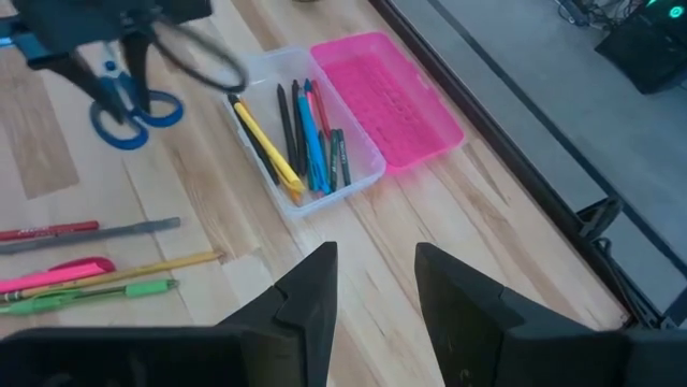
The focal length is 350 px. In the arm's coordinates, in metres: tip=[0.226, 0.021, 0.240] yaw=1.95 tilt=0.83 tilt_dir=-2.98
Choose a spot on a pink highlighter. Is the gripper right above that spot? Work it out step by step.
Pink highlighter: pixel (89, 267)
Where the gripper would land: (293, 329)
Gap right in the image ≈ -0.191 m
Gap up in the image ≈ 0.048 m
Image right, in the arm's axes = (cos(yaw), sin(yaw)) = (cos(1.95), sin(1.95)) = (-0.370, 0.929)
Image up, in the arm's axes = (-sin(yaw), cos(yaw)) = (-0.929, -0.370)
Move = gap right × image right + gap up × image up = -0.191 × (-0.370, 0.929) + 0.048 × (-0.929, -0.370) = (0.026, -0.195) m
Target = tip + move = (0.226, 0.021) + (0.026, -0.195) = (0.252, -0.174) m
Distance to move = √(0.026² + (-0.195)²) = 0.197 m
Lined up (within 0.02 m)? 0.197 ≥ 0.02, so no
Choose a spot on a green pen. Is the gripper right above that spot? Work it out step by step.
Green pen: pixel (58, 300)
Where the gripper would land: (293, 329)
Gap right in the image ≈ -0.208 m
Gap up in the image ≈ 0.018 m
Image right, in the arm's axes = (cos(yaw), sin(yaw)) = (cos(1.95), sin(1.95)) = (-0.370, 0.929)
Image up, in the arm's axes = (-sin(yaw), cos(yaw)) = (-0.929, -0.370)
Move = gap right × image right + gap up × image up = -0.208 × (-0.370, 0.929) + 0.018 × (-0.929, -0.370) = (0.060, -0.200) m
Target = tip + move = (0.226, 0.021) + (0.060, -0.200) = (0.286, -0.179) m
Distance to move = √(0.060² + (-0.200)²) = 0.209 m
Lined up (within 0.02 m)? 0.209 ≥ 0.02, so no
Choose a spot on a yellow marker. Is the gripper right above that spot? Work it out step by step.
Yellow marker: pixel (284, 171)
Where the gripper would land: (293, 329)
Gap right in the image ≈ -0.021 m
Gap up in the image ≈ 0.166 m
Image right, in the arm's axes = (cos(yaw), sin(yaw)) = (cos(1.95), sin(1.95)) = (-0.370, 0.929)
Image up, in the arm's axes = (-sin(yaw), cos(yaw)) = (-0.929, -0.370)
Move = gap right × image right + gap up × image up = -0.021 × (-0.370, 0.929) + 0.166 × (-0.929, -0.370) = (-0.146, -0.081) m
Target = tip + move = (0.226, 0.021) + (-0.146, -0.081) = (0.080, -0.060) m
Distance to move = √((-0.146)² + (-0.081)²) = 0.167 m
Lined up (within 0.02 m)? 0.167 ≥ 0.02, so no
